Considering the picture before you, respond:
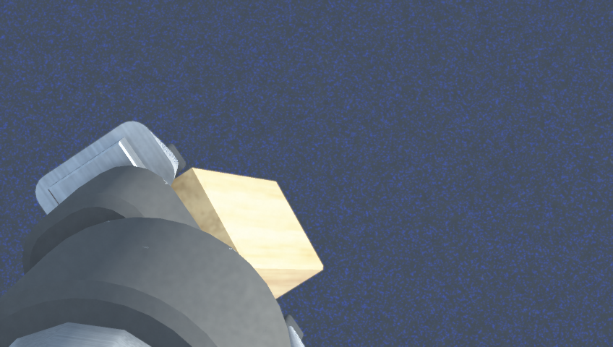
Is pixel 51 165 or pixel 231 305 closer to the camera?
pixel 231 305

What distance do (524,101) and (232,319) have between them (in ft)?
5.793

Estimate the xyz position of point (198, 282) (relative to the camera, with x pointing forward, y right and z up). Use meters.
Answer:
(0.371, -0.023, -0.024)

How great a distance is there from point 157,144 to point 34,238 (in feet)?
0.158

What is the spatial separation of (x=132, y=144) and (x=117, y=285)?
0.099 m

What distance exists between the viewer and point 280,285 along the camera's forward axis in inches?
20.76

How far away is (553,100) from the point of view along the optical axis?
210.9cm

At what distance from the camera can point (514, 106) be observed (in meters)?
2.103

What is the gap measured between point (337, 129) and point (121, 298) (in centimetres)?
173.3

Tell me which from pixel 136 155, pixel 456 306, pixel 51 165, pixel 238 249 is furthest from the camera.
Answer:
pixel 51 165

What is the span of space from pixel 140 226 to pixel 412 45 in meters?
1.787

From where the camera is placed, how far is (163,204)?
1.394 ft

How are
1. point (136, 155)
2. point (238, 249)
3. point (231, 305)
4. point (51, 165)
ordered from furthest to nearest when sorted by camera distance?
point (51, 165) > point (238, 249) > point (136, 155) > point (231, 305)

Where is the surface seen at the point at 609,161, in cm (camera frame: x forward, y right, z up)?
(204.9, 36.2, 1.4)

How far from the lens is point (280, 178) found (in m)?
2.033

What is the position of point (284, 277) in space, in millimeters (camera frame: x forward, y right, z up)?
(518, -7, -31)

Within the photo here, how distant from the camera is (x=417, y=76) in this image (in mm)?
2133

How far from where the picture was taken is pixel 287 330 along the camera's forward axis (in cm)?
40.3

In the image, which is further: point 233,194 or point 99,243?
point 233,194

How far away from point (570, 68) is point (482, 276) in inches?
13.48

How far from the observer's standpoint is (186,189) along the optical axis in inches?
19.02

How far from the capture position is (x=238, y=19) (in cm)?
219.4

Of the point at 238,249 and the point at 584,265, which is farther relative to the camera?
the point at 584,265
